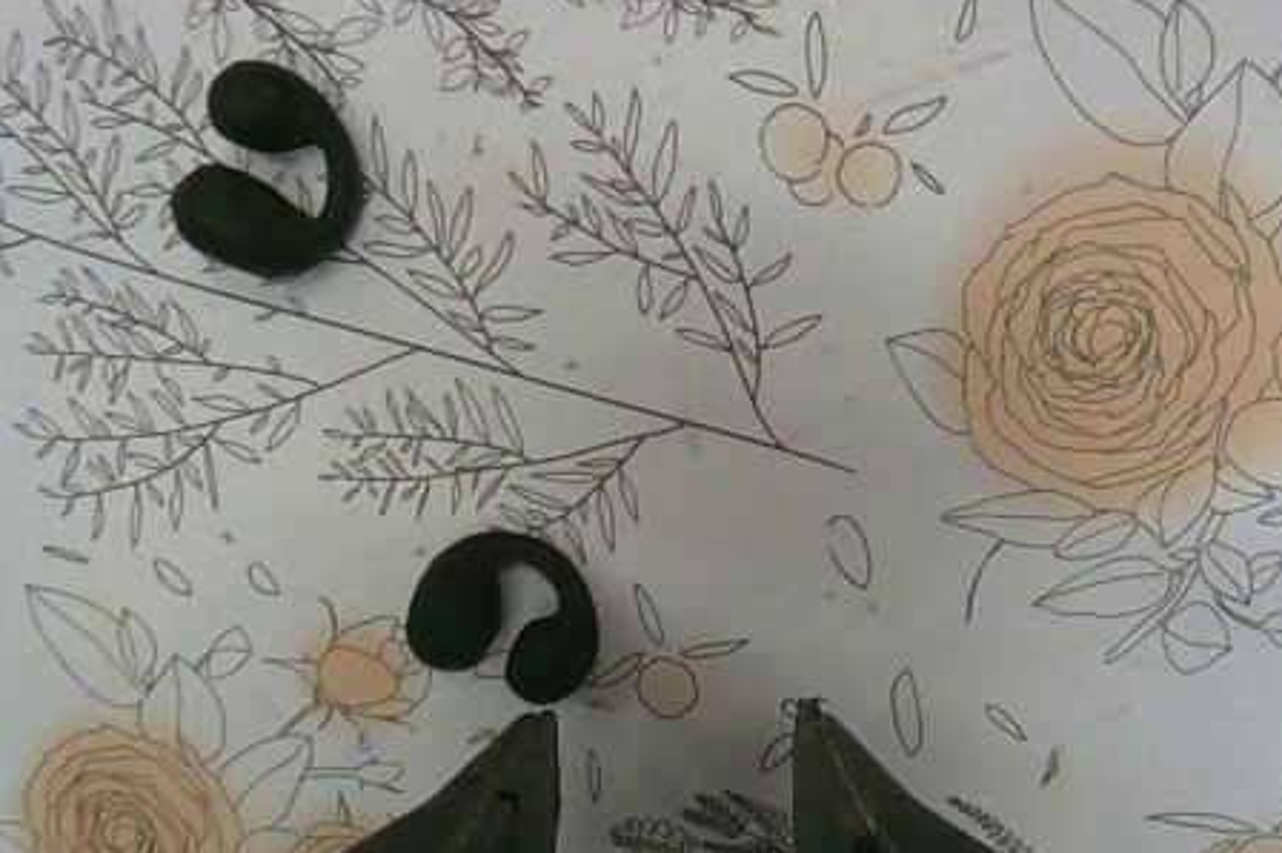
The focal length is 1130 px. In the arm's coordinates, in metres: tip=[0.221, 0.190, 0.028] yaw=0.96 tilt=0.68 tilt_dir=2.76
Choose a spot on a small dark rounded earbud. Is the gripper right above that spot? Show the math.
Small dark rounded earbud: pixel (236, 218)
Where the gripper would land: (697, 702)
Error right in the picture ≈ -0.059 m
Error up in the picture ≈ 0.067 m
Picture right, in the arm's axes = (cos(yaw), sin(yaw)) = (cos(0.96), sin(0.96)) = (0.574, 0.819)
Picture up, in the arm's axes = (-sin(yaw), cos(yaw)) = (-0.819, 0.574)
Move = error right × picture right + error up × picture up = -0.059 × (0.574, 0.819) + 0.067 × (-0.819, 0.574) = (-0.089, -0.010) m
Target = tip + move = (0.221, 0.190) + (-0.089, -0.010) = (0.132, 0.180) m
Length of the move = √((-0.089)² + (-0.010)²) = 0.090 m
Lined up (within 0.02 m)? 0.090 ≥ 0.02, so no
